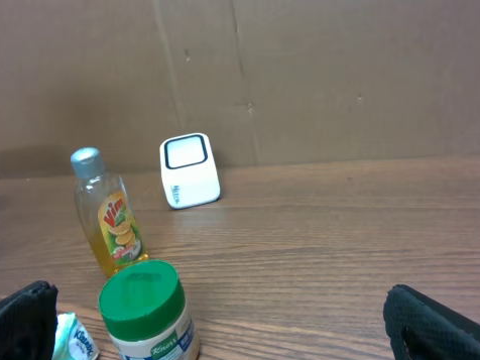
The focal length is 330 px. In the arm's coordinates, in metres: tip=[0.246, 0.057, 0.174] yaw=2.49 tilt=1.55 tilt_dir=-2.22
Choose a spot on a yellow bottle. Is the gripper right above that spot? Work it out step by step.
Yellow bottle: pixel (112, 230)
Where the gripper would land: below the picture
Gap right in the picture ≈ -0.157 m
Gap up in the picture ≈ 0.242 m
Picture right, in the arm's axes = (cos(yaw), sin(yaw)) = (cos(2.49), sin(2.49)) = (-0.795, 0.606)
Picture up, in the arm's axes = (-sin(yaw), cos(yaw)) = (-0.606, -0.795)
Move = gap right * picture right + gap up * picture up = -0.157 * (-0.795, 0.606) + 0.242 * (-0.606, -0.795) = (-0.022, -0.288) m
Target = tip + move = (0.246, 0.057) + (-0.022, -0.288) = (0.224, -0.231) m
Distance to move = sqrt((-0.022)^2 + (-0.288)^2) = 0.289 m
Lined up (within 0.02 m)? 0.289 >= 0.02, so no
